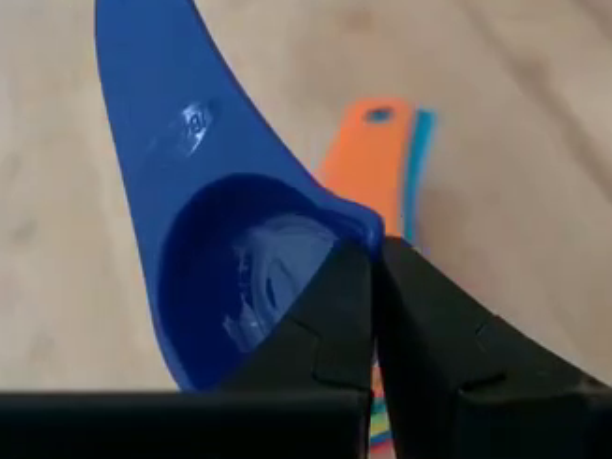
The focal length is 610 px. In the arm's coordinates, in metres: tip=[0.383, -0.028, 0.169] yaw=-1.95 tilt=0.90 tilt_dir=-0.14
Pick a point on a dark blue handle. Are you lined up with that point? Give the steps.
Dark blue handle: at (238, 220)
Spot straight below the gripper: (462, 410)
Error right in the picture ≈ -0.030 m
Error up in the picture ≈ 0.018 m
Picture right, in the arm's axes = (cos(yaw), sin(yaw)) = (cos(-1.95), sin(-1.95)) = (-0.370, -0.929)
Picture up, in the arm's axes = (-sin(yaw), cos(yaw)) = (0.929, -0.370)
Move = error right * picture right + error up * picture up = -0.030 * (-0.370, -0.929) + 0.018 * (0.929, -0.370) = (0.028, 0.021) m
Goal = tip + move = (0.383, -0.028) + (0.028, 0.021) = (0.411, -0.007) m
Length of the move = sqrt(0.028^2 + 0.021^2) = 0.035 m
Lined up (within 0.02 m)? 0.035 >= 0.02, so no
